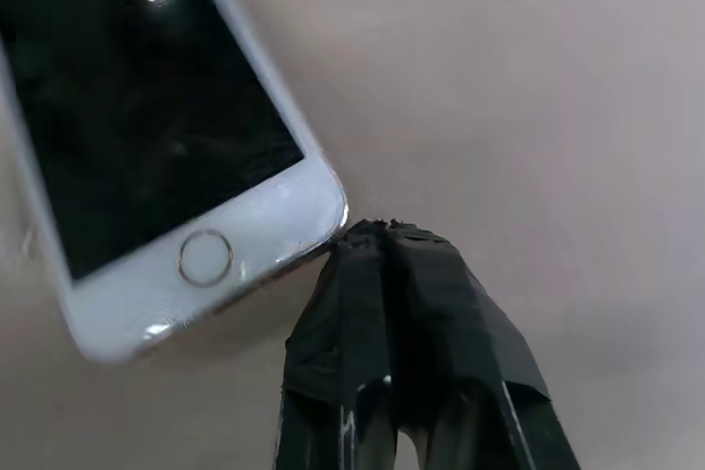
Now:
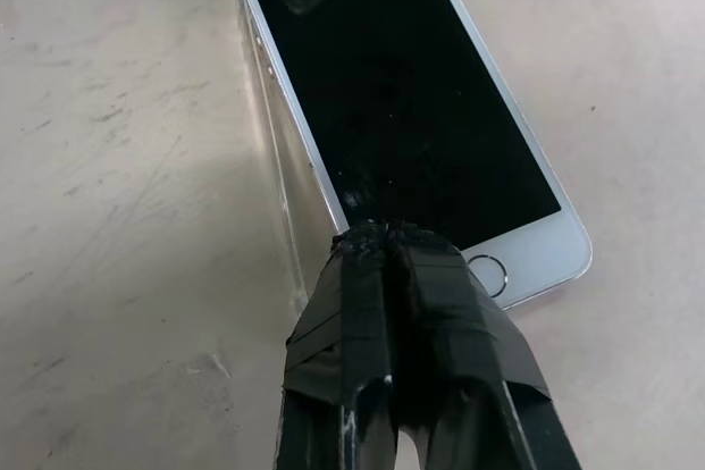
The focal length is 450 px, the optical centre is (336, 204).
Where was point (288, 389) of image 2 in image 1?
on the gripper
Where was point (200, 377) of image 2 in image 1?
out of view
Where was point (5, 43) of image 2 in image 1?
out of view
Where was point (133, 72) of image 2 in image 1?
out of view
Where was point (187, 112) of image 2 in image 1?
out of view
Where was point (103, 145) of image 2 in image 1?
out of view
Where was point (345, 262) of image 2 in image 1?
on the gripper
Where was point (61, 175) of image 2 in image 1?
out of view
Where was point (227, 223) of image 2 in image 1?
out of view
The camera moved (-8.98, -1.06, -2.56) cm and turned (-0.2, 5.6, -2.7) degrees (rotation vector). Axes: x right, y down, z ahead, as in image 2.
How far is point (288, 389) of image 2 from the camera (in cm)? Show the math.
Same point in image 1: it moves with the camera, so can't triangulate
Depth by eye ~ 6.0 cm
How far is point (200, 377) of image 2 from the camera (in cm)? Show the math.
Same point in image 1: out of view, so can't triangulate
Depth by eye ~ 10.5 cm
